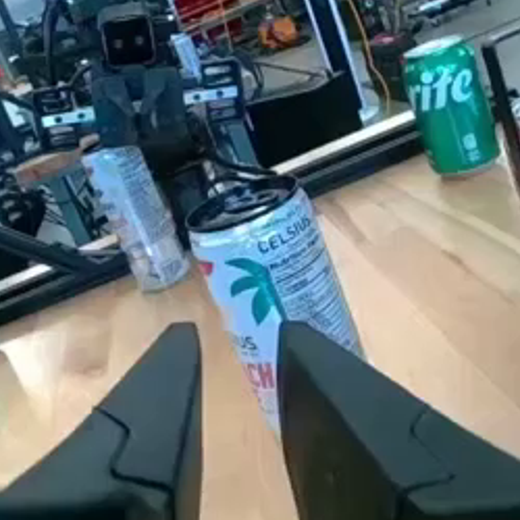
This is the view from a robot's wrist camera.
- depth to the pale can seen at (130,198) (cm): 64.8
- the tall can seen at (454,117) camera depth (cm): 61.7
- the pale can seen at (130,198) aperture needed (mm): 57
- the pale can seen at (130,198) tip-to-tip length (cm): 14.9
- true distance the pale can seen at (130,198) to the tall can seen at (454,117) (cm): 30.9
